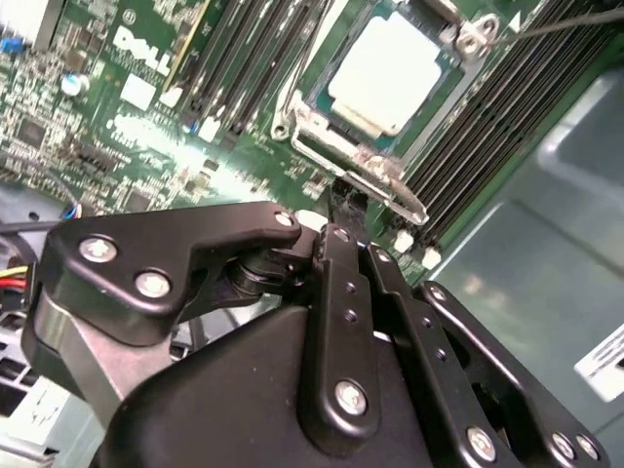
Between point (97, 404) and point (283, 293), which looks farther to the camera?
point (283, 293)

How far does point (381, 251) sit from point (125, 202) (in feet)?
0.478

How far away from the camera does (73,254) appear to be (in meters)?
0.065

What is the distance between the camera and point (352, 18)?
17.3 centimetres

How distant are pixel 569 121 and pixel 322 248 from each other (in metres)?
0.169

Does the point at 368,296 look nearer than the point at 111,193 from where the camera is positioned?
Yes

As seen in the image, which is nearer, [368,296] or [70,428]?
[368,296]

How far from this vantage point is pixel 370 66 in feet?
0.578

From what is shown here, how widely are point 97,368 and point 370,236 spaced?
17.6cm

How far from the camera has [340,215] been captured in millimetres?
147

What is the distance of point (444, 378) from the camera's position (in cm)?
7.9

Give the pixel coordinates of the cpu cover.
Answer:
(325,125)

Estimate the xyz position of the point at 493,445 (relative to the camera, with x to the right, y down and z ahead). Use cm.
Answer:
(3.3, 3.8, 6.8)

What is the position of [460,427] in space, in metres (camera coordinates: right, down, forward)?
(0.027, 0.035, 0.068)

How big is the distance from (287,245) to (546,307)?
11.7 centimetres

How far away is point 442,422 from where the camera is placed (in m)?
0.069

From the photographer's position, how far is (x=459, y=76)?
0.187 m

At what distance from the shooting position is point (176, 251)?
80mm
